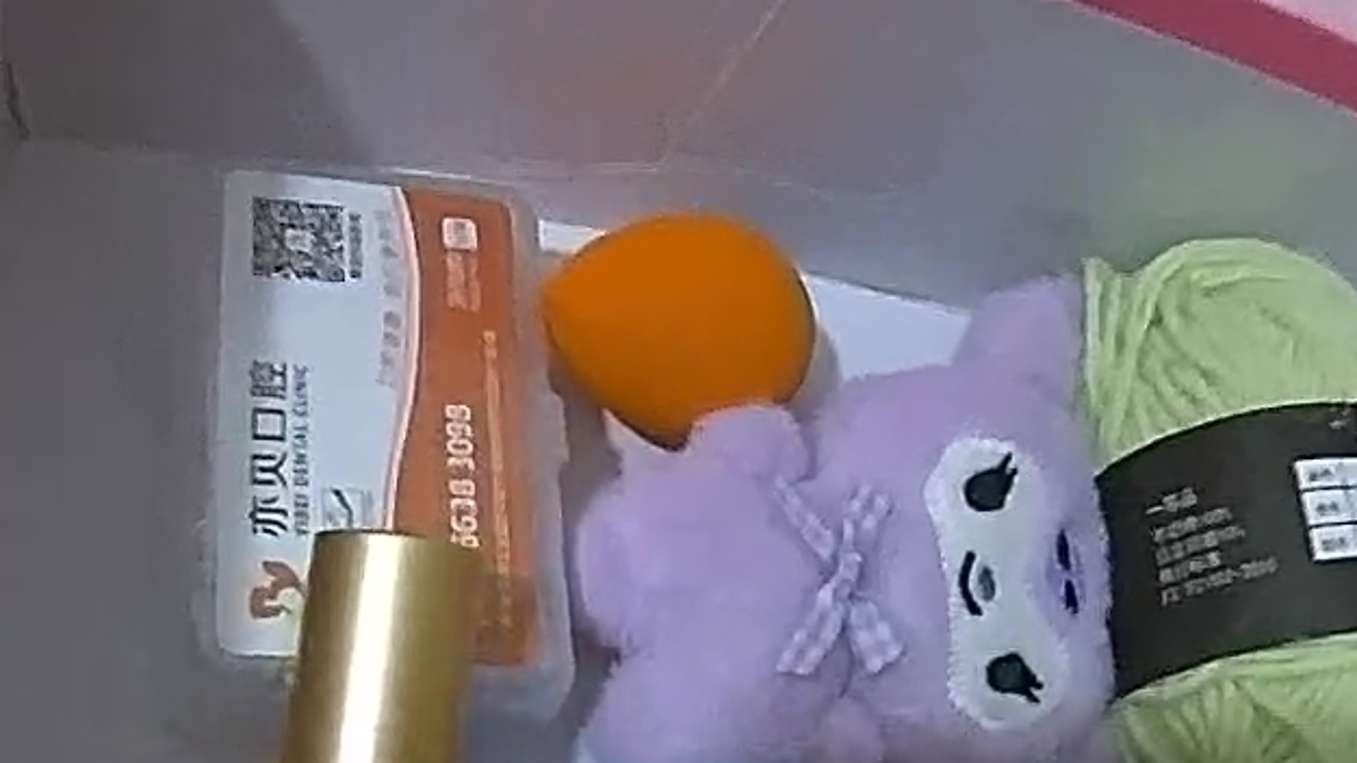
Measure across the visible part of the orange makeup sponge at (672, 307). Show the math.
Actual size: about 3.4 cm
Endpoints: (637, 220), (716, 413)
Size in pixels = sqrt((716 - 637)^2 + (413 - 220)^2) = 209 px
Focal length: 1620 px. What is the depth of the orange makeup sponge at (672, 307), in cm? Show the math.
Distance from the camera = focal length * actual size / size in pixels = 1620 * 3.4 / 209 = 26.4 cm
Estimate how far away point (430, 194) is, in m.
0.258
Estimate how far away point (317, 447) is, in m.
0.228
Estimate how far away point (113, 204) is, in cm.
27.2
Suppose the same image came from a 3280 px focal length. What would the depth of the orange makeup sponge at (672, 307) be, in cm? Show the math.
Distance from the camera = focal length * actual size / size in pixels = 3280 * 3.4 / 209 = 53.4 cm
